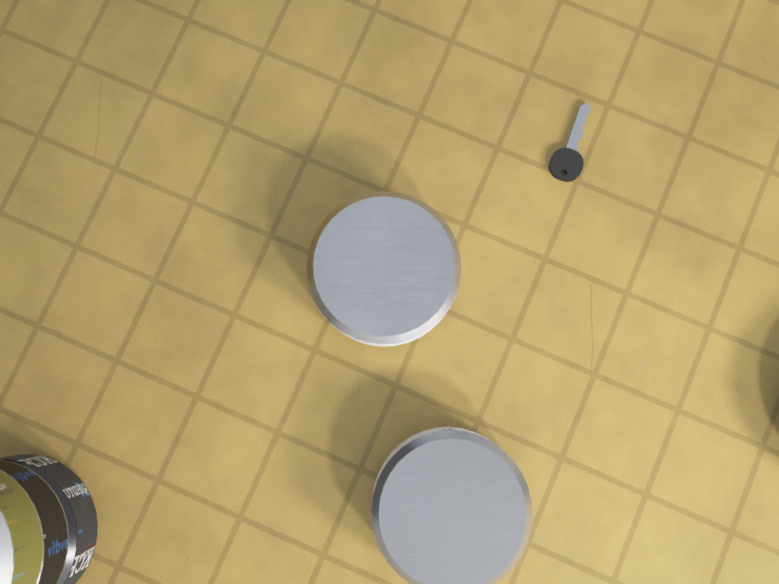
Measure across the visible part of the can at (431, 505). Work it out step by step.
Real span ≈ 8.3 cm
Endpoints: (371, 505), (531, 505)
Span in the image = 531 − 371 = 160 px
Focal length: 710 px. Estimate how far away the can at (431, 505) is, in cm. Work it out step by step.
Depth = focal length × real span / span in the image = 710 × 8.3 / 160 = 36.8 cm
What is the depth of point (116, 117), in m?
0.435
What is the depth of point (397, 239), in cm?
38.9
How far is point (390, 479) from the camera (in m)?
0.374
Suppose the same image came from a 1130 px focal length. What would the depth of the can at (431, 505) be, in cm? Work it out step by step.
Depth = focal length × real span / span in the image = 1130 × 8.3 / 160 = 58.6 cm
